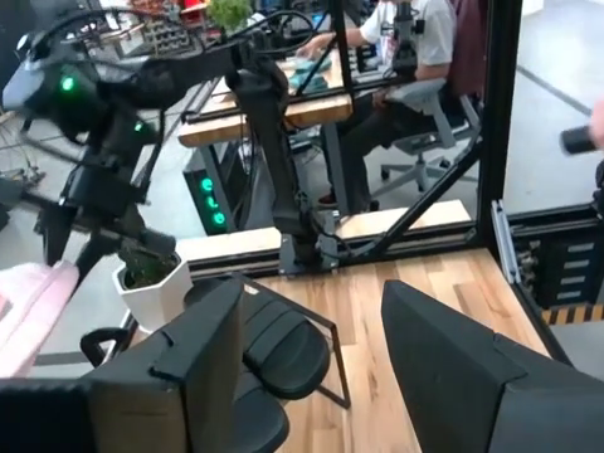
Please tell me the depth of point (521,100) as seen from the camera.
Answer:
about 356.8cm
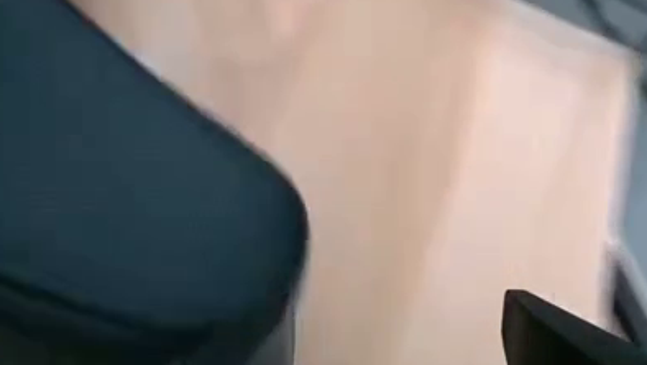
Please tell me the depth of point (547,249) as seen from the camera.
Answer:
about 25.4cm
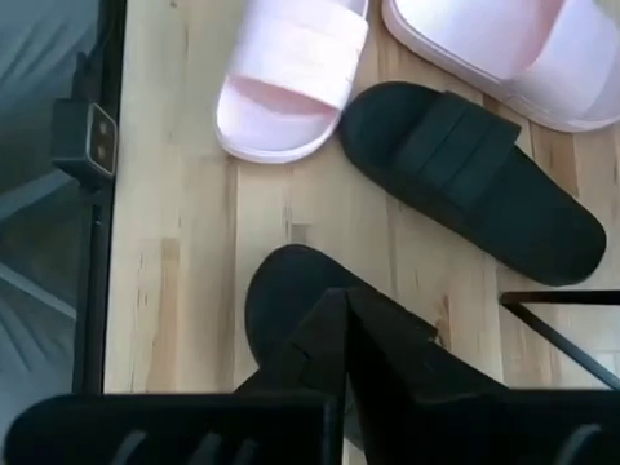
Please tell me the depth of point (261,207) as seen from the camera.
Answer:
about 34.0cm
